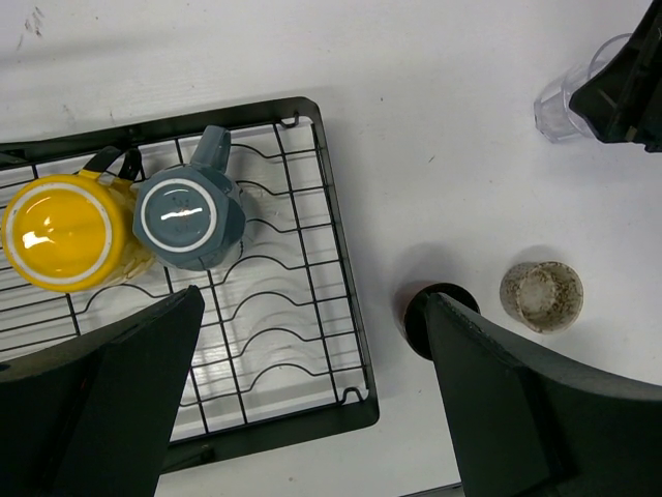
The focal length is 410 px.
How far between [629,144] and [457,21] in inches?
9.13

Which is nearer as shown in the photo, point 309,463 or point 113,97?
point 113,97

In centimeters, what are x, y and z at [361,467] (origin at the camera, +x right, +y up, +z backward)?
(3.4, -22.8, -42.5)

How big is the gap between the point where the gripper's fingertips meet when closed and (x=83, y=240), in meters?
0.211

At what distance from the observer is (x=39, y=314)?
0.370 meters

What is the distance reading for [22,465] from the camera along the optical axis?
0.065 meters

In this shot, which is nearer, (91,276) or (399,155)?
(91,276)

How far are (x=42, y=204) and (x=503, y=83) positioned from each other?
16.89 inches

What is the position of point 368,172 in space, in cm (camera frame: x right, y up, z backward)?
(4.0, 7.9, -40.9)

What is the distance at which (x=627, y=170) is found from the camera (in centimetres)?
44.0

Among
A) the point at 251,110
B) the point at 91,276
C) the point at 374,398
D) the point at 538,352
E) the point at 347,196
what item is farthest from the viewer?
the point at 347,196

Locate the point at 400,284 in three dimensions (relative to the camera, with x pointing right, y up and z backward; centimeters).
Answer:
(7.4, -3.4, -41.9)

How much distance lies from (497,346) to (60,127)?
1.397 ft

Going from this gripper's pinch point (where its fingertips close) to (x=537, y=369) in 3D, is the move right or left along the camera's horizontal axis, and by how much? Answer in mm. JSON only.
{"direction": "right", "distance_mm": 47}

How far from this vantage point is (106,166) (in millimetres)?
294

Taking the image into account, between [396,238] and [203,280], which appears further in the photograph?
[396,238]

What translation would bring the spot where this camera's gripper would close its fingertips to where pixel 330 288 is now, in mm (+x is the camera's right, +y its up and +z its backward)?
(7, -20, -258)

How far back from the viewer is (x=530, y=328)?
0.437 metres

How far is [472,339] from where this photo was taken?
10.3 cm

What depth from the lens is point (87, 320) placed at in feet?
1.257

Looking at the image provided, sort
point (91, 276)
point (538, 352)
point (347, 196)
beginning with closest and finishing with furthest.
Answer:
1. point (538, 352)
2. point (91, 276)
3. point (347, 196)

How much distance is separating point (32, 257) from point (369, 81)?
326mm

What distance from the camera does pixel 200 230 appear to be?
0.259 metres

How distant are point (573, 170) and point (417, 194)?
177 mm

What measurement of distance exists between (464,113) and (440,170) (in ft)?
0.212

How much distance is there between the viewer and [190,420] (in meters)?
0.383

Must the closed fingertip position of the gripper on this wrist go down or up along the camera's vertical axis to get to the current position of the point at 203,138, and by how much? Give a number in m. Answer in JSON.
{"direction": "up", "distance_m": 0.102}
